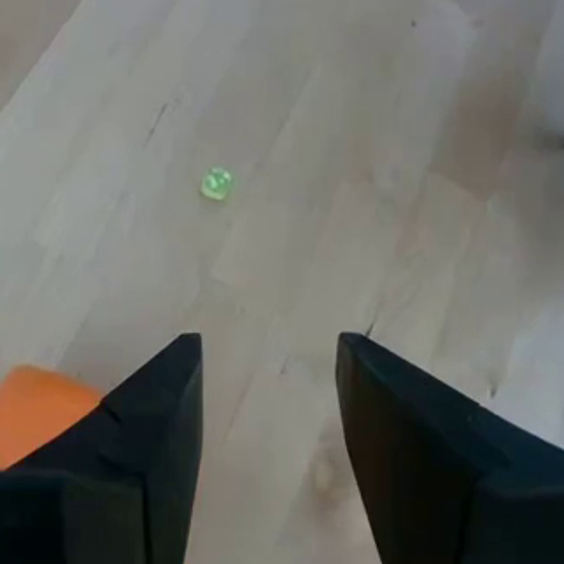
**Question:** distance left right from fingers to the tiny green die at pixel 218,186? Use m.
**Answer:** left 0.007

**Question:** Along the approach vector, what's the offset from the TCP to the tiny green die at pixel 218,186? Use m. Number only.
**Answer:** 0.218

